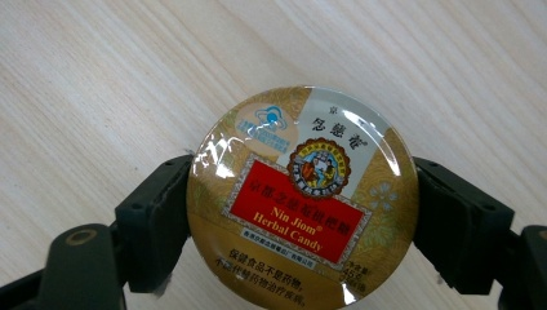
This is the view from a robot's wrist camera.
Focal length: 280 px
**please estimate depth for the surface at x=422, y=296**
About 14.3 cm.

**What's the depth to the round gold candy tin seen at x=303, y=199?**
About 7.2 cm.

**How far from the camera would you say the surface at x=315, y=133 is?**
About 7.0 cm.

**The surface at x=161, y=65 closer than 6.3 cm to the lens? (yes/no)**
No.

**The surface at x=22, y=180 — depth?**
About 13.7 cm.

**Depth reading at the surface at x=139, y=27?**
About 13.5 cm.

